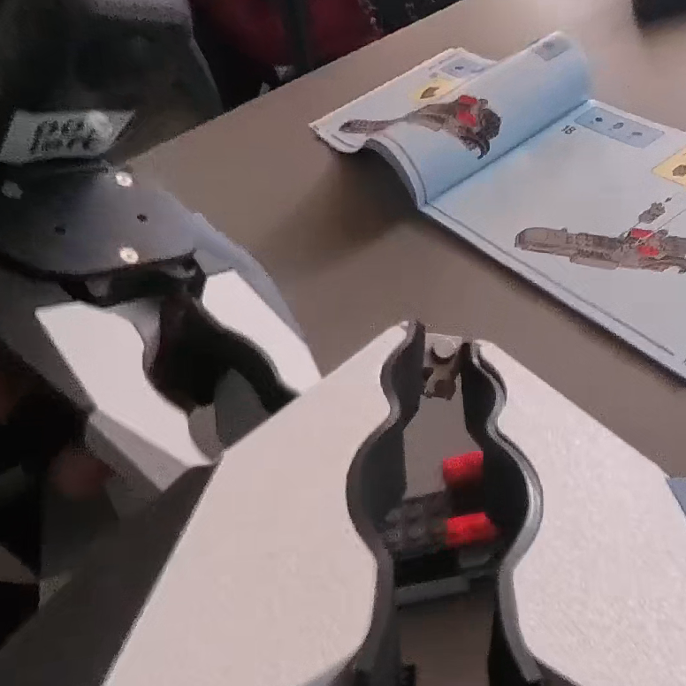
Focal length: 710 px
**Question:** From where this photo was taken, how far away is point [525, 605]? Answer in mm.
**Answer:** 73

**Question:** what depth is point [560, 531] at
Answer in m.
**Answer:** 0.082

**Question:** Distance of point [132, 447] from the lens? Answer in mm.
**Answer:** 220

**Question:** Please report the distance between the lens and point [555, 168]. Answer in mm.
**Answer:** 379

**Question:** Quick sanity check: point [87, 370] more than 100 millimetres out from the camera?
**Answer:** yes

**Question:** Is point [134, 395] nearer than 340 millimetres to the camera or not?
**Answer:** yes

